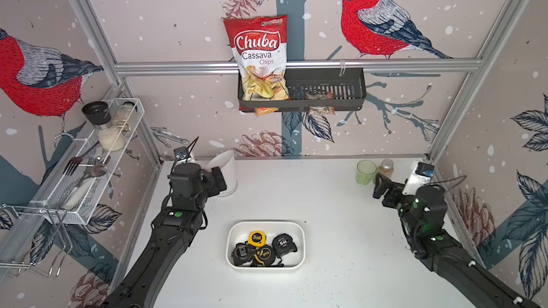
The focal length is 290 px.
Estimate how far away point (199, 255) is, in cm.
94.2
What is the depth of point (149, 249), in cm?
52.0
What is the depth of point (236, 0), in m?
0.835
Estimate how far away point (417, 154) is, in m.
1.286
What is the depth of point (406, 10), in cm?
85.6
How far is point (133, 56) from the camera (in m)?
0.938
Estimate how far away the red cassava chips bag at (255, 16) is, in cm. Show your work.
Real size ≈ 19.1 cm
Edges: (223, 17), (287, 15)
Size in pixels = √((287 − 223)² + (17 − 15)²) = 64 px
Distance from the camera = focal length × real size / size in pixels = 290 × 19.1 / 64 = 86.5 cm
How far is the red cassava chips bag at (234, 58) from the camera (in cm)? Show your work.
Real size ≈ 24.5 cm
Edges: (223, 17), (244, 99)
Size in pixels = √((244 − 223)² + (99 − 17)²) = 85 px
Distance from the camera = focal length × real size / size in pixels = 290 × 24.5 / 85 = 83.6 cm
